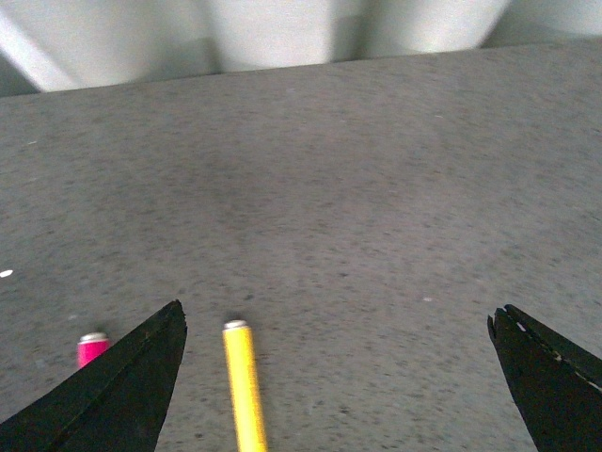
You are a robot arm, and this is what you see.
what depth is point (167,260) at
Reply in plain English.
Point (167,260) is at a depth of 26.7 centimetres.
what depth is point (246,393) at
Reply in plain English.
Point (246,393) is at a depth of 23.2 centimetres.
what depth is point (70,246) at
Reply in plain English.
Point (70,246) is at a depth of 26.9 centimetres.
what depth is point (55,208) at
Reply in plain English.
Point (55,208) is at a depth of 27.7 centimetres.
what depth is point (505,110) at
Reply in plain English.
Point (505,110) is at a depth of 30.9 centimetres.
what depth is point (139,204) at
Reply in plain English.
Point (139,204) is at a depth of 27.8 centimetres.
